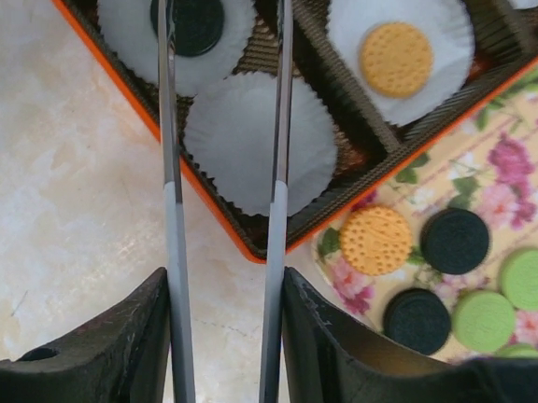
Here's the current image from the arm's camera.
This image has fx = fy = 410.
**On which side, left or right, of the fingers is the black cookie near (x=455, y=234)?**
right

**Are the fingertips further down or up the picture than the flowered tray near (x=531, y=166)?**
Down.

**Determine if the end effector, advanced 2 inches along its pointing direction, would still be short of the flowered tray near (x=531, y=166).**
Yes.

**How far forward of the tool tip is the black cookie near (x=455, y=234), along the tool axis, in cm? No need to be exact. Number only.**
9

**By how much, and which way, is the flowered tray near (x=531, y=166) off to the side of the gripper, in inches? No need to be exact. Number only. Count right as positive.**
+8

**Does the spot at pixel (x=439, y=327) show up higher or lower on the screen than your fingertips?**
Lower.

